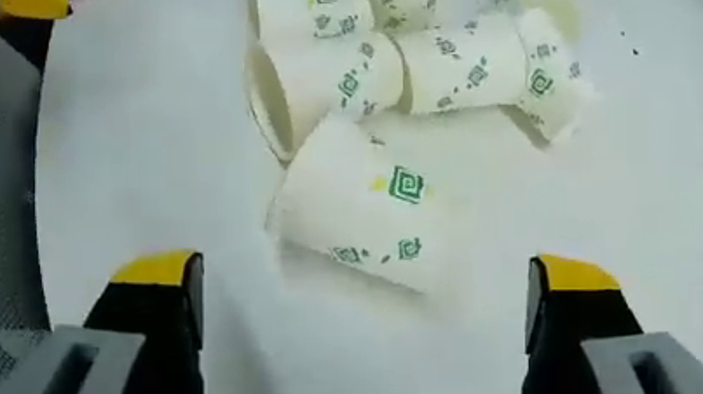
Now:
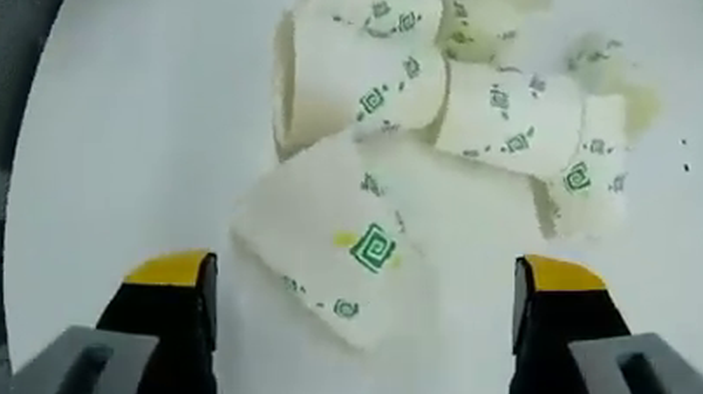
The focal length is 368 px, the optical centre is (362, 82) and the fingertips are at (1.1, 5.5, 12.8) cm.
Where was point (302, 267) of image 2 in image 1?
[355, 233]
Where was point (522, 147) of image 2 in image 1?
[483, 77]
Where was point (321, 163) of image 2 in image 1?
[333, 138]
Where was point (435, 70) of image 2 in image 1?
[386, 46]
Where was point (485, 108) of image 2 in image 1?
[439, 58]
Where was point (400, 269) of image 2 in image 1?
[435, 196]
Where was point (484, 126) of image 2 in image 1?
[444, 74]
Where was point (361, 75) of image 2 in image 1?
[333, 69]
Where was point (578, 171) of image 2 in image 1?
[538, 77]
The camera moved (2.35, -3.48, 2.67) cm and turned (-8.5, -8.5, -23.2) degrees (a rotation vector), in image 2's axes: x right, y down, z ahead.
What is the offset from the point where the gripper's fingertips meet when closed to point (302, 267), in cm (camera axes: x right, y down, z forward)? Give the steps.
In image 1: (355, 233)
Lens distortion: too large to triangulate
Depth by eye ≈ 13.3 cm
Right of the camera ≈ -2.4 cm
Down from the camera ≈ 7.4 cm
From the fingertips = (right, down, depth) - fingertips = (-2.4, 7.4, 13.3) - (1.1, 5.5, 12.8) = (-3.5, 1.9, 0.5) cm
Between the fingers? no
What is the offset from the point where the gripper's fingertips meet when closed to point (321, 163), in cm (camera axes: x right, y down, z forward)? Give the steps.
In image 1: (333, 138)
Lens distortion: small
Without the rotation = (333, 138) rotated by (8.5, 8.5, 23.2) degrees = (378, 79)
Shift in y = 79 - 163 = -84 px
Pixels from centre = 79 - 82 = -3 px
Depth = (focal length × move down - pixels from centre × move ahead) / shift = (368 × (-3.48) - (-3) × 2.67) / (-84) = (-1280.64 - (-8.01)) / (-84) = -1272.63 / (-84) = 15.2 cm
Right of the camera = (x - centre x) × depth / focal length = (321 - 362) × 15.2 / 368 = -1.7 cm
Down from the camera = (y - centre y) × depth / focal length = (163 - 82) × 15.2 / 368 = 3.3 cm
From the fingertips = (right, down, depth) - fingertips = (-1.7, 3.3, 15.2) - (1.1, 5.5, 12.8) = (-2.8, -2.2, 2.4) cm
Between the fingers? no
